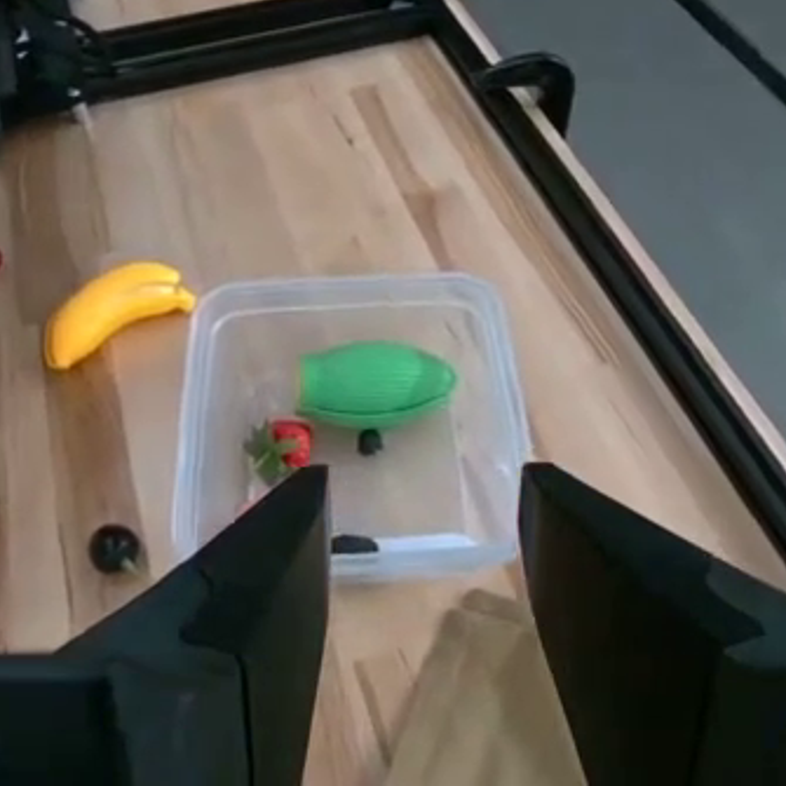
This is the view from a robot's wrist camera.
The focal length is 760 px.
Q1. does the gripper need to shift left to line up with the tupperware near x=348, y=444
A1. yes

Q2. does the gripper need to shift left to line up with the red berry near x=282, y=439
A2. yes

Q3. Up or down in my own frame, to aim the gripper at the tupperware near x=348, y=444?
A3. To aim directly at the tupperware near x=348, y=444, the end effector must shift, in its own frame, down.

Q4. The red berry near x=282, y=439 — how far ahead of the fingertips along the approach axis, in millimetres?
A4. Along the gripper's pointing direction, the red berry near x=282, y=439 lies ahead of the fingertips by 272 mm.

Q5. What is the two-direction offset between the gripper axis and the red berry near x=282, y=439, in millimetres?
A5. The alignment correction needed for the red berry near x=282, y=439 in the end effector's frame is 54 mm left and 126 mm down.

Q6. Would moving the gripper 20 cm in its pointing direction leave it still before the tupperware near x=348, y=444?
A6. yes

